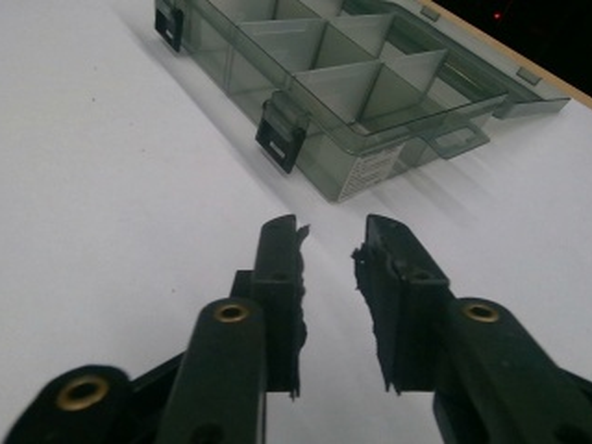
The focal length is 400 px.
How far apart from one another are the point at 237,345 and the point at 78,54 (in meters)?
0.23

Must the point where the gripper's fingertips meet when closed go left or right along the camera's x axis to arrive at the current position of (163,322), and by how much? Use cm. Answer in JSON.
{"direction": "left", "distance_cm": 5.4}

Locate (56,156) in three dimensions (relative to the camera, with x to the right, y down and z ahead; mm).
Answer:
(-104, -29, 174)

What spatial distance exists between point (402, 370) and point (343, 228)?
0.11 meters

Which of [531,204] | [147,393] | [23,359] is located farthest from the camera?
[531,204]

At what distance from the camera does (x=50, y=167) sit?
16.9 centimetres

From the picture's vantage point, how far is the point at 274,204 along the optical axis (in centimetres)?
18.6

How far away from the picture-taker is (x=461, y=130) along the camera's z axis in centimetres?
20.3

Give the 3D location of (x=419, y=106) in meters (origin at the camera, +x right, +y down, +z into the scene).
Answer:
(0.064, -0.060, 0.207)

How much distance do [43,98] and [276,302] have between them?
0.615 feet

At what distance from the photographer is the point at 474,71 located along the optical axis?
0.24m

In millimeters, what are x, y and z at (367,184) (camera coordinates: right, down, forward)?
(35, -19, 200)

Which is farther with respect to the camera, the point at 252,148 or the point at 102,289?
the point at 252,148

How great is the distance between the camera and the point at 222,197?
18.1 centimetres

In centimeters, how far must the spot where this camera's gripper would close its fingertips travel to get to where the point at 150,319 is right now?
6.8

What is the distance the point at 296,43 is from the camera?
23.8 centimetres

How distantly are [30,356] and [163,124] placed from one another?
0.12 metres

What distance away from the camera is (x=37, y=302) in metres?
0.13

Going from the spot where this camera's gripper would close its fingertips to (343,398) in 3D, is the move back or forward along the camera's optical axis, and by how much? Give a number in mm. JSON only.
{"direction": "forward", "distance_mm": 21}

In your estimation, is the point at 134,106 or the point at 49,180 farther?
the point at 134,106

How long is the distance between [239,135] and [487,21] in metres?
2.00

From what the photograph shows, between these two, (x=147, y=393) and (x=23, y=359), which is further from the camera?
(x=23, y=359)

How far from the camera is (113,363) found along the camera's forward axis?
124mm

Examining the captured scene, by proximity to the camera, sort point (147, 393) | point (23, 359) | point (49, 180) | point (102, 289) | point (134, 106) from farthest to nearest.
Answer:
point (134, 106) → point (49, 180) → point (102, 289) → point (23, 359) → point (147, 393)

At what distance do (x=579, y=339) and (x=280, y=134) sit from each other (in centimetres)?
16.1

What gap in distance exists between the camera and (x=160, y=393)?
6.5 cm

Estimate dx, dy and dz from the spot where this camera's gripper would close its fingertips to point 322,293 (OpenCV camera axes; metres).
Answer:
(0.002, 0.022, 0.047)
